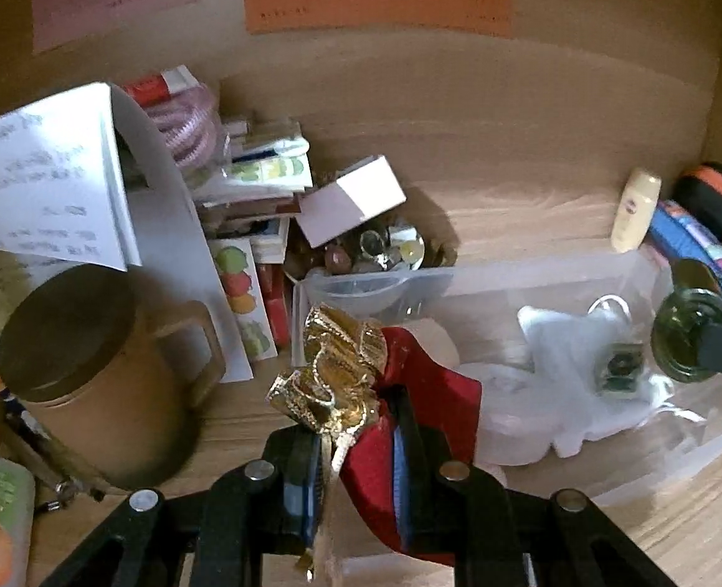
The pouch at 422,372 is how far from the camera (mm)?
121mm.
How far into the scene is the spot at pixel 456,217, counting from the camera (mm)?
350mm.
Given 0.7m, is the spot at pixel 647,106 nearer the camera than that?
Yep.
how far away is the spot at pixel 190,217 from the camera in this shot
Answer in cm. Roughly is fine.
17cm.
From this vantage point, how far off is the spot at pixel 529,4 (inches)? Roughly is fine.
9in.
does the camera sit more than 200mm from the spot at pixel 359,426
Nope.
